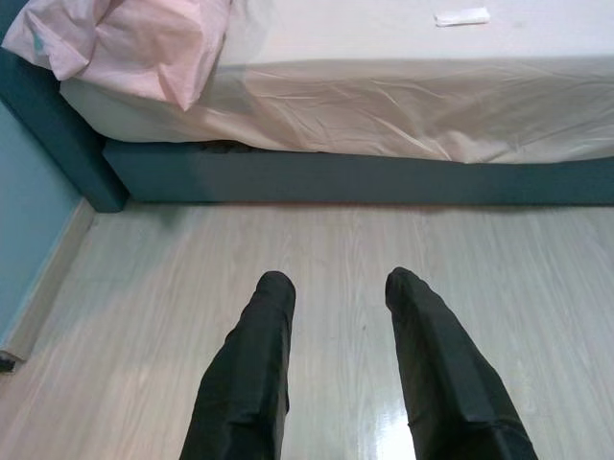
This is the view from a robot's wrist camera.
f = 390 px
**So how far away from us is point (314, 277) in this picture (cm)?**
90.9

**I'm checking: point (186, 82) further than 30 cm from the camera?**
yes

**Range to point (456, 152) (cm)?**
81.9

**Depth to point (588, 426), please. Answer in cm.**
69.6

